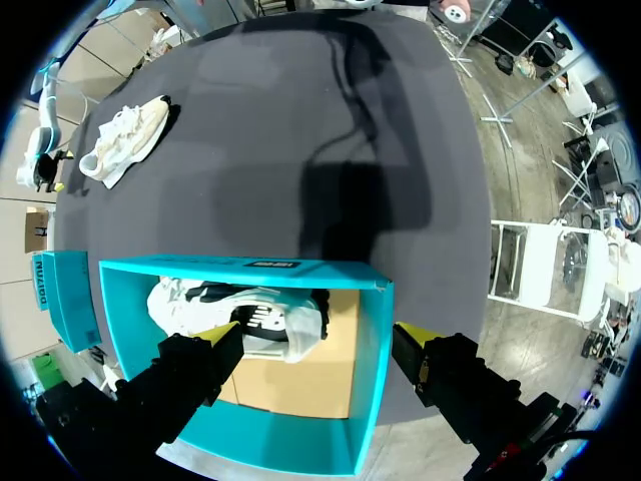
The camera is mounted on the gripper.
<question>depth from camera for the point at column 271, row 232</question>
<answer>30.0 centimetres</answer>
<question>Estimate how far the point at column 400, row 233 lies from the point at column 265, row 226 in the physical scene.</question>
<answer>19.4 centimetres</answer>
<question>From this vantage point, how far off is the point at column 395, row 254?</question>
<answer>28.9 centimetres</answer>
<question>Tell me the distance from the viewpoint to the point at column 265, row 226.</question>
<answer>30.0 centimetres</answer>
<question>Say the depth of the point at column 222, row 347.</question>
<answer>8.3 centimetres</answer>
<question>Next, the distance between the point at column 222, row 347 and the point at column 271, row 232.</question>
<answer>22.8 centimetres</answer>
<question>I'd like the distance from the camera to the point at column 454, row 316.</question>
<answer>28.4 centimetres</answer>
